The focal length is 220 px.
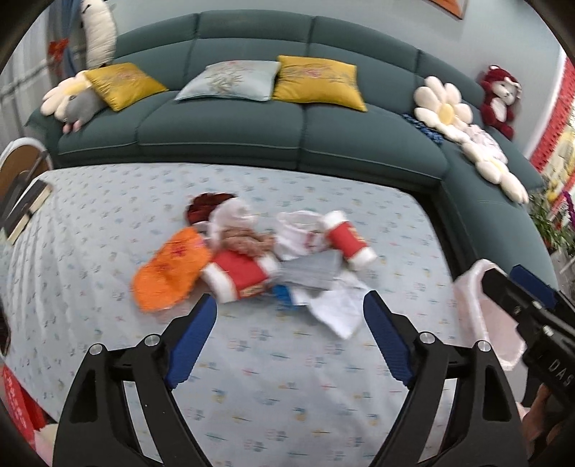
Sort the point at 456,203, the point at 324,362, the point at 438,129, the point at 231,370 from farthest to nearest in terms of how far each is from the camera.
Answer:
1. the point at 438,129
2. the point at 456,203
3. the point at 324,362
4. the point at 231,370

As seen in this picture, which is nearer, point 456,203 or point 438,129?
point 456,203

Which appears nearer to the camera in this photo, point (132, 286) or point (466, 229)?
point (132, 286)

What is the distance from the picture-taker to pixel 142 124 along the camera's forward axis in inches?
28.28

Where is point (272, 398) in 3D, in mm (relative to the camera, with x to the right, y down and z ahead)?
(-19, 194, 207)

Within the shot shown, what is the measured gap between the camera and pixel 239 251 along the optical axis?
0.284 m

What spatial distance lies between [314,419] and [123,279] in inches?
12.99

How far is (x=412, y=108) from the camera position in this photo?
106.4cm

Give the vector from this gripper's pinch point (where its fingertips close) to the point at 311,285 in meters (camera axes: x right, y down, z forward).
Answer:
(0.028, 0.027, 0.128)

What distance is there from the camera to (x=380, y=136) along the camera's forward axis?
31.07 inches

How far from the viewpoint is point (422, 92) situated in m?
0.973

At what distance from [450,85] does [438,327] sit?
5.267 feet

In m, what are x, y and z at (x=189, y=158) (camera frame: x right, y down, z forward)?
(-0.405, -0.307, 0.803)

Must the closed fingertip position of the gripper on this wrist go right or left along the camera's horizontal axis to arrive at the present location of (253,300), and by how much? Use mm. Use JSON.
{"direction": "left", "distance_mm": 47}

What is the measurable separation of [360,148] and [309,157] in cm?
20.4

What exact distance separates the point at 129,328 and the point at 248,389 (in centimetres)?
18.0

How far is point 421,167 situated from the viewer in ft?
2.679

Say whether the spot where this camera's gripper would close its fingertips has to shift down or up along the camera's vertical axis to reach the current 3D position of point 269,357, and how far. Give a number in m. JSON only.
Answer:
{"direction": "down", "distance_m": 0.117}

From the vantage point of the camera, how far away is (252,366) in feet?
0.753

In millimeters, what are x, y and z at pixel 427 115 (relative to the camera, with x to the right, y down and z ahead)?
(848, -717, 1009)

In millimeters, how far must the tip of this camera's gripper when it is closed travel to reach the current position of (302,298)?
137

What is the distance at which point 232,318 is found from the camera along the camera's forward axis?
0.266 m

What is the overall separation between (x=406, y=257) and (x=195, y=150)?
805mm

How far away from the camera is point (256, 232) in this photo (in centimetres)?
33.0

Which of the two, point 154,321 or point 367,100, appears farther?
point 367,100

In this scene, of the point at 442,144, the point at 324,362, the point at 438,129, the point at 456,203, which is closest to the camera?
the point at 324,362

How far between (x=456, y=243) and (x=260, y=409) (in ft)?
3.111
